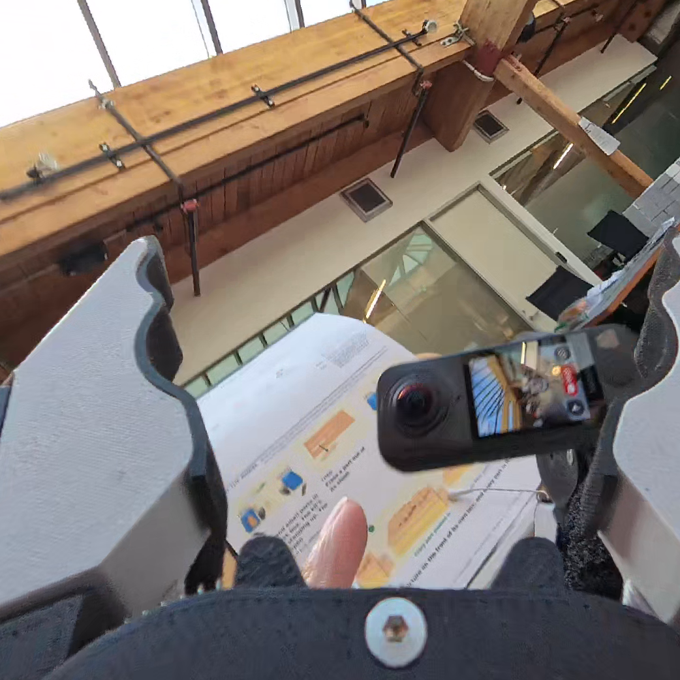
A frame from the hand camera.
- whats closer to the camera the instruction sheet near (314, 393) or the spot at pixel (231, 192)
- The instruction sheet near (314, 393).
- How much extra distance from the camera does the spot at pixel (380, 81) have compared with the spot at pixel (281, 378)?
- 3.50m.
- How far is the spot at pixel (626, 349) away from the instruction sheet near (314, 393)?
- 0.48m.
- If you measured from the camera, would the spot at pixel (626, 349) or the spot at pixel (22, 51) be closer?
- The spot at pixel (626, 349).
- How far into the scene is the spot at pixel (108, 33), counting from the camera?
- 3.69m.
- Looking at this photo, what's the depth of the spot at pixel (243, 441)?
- 0.63m.
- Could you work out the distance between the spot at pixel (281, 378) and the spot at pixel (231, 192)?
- 4.20m.
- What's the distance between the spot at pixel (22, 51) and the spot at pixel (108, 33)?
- 0.56m.
